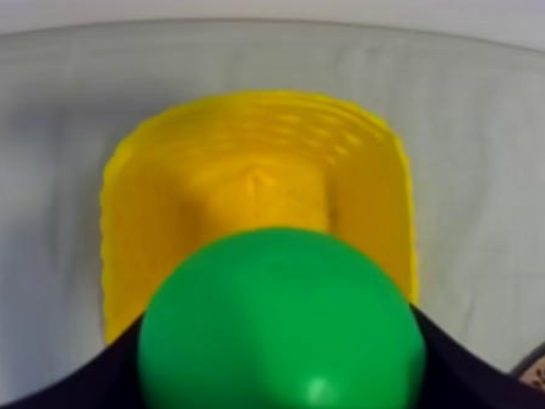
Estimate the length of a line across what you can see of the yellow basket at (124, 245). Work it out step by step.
Physical size ≈ 19.0 cm
Edge pixels: (101, 227), (410, 185)
Size in pixels = √((410 − 101)² + (227 − 185)²) = 312 px
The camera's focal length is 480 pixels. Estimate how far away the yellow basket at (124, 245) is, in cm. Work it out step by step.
Distance = focal length × physical size / size in pixels = 480 × 19.0 / 312 = 29.2 cm
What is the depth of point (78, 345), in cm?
38.1
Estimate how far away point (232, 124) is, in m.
0.310
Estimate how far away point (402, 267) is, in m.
0.298
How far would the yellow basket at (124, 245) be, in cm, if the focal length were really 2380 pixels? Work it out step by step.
Distance = focal length × physical size / size in pixels = 2380 × 19.0 / 312 = 144.9 cm
